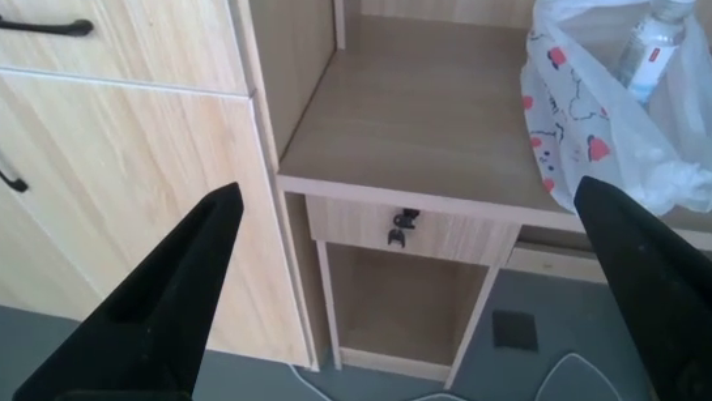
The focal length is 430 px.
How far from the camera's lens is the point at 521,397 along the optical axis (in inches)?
38.93

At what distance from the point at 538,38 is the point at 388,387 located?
2.682 ft

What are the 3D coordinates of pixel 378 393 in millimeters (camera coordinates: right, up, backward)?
(53, -456, -1004)

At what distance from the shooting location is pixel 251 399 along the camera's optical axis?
3.267ft

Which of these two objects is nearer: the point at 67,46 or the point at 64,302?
the point at 67,46

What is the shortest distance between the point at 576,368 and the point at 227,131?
3.233ft

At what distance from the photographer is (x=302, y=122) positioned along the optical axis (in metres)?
0.61

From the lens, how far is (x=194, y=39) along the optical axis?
16.93 inches

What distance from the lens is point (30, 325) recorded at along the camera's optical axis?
43.23 inches

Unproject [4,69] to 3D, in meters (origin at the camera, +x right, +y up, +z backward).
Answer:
(-0.399, 0.148, -0.505)

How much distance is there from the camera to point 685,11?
0.51 meters

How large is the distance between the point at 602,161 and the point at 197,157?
0.46 metres

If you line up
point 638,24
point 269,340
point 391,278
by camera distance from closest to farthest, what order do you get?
point 638,24 → point 269,340 → point 391,278

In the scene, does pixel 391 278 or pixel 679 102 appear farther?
pixel 391 278

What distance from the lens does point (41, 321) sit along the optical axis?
110.4 centimetres

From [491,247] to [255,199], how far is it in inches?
12.83

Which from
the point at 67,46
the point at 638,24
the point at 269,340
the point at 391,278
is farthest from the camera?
the point at 391,278

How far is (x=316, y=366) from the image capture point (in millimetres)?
996

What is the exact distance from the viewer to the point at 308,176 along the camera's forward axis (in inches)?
21.22

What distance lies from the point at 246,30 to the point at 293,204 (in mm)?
255

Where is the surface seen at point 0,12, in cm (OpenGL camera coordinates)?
(-35.8, 19.0, -45.2)

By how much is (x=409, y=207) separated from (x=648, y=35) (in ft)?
1.17

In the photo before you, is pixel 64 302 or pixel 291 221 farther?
pixel 64 302
